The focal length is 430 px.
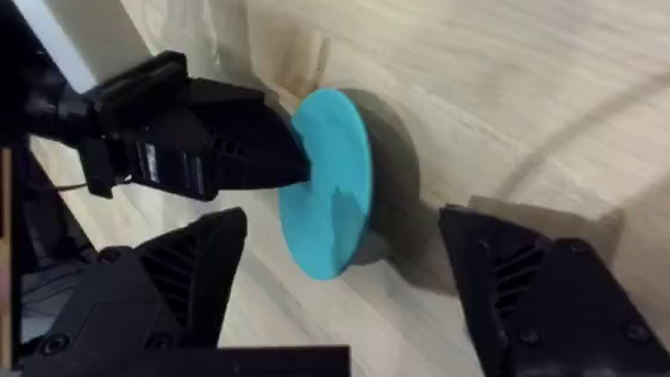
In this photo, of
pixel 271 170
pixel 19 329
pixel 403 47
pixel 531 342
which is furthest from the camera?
pixel 19 329

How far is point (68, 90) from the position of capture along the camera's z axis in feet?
0.861

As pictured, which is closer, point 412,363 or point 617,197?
point 617,197

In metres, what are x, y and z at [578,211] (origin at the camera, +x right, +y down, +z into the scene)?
(0.108, 0.010, 0.189)

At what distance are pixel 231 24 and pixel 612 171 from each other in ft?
0.914

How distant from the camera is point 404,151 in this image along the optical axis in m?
0.245

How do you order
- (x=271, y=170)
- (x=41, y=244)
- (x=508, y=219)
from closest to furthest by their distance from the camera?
(x=508, y=219)
(x=271, y=170)
(x=41, y=244)

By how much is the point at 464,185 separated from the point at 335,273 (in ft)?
0.285

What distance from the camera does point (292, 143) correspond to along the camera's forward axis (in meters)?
0.278

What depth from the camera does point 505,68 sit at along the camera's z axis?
7.96 inches

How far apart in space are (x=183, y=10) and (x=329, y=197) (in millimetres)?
237

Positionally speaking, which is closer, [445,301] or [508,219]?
[508,219]

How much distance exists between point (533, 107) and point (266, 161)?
147 millimetres

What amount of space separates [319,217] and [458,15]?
136 millimetres

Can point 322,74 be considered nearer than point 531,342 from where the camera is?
No

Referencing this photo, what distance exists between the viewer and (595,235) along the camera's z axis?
0.609 feet

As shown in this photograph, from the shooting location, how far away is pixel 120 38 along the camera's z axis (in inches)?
10.78

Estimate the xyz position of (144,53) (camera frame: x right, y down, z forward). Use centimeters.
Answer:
(-12.7, -9.0, 28.9)

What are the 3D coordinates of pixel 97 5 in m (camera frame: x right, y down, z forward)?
(-0.144, -0.111, 0.262)

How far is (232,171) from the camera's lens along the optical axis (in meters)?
0.255

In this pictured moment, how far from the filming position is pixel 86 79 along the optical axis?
254 millimetres

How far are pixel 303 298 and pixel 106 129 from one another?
174 millimetres

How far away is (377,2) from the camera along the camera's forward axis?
24.5 cm
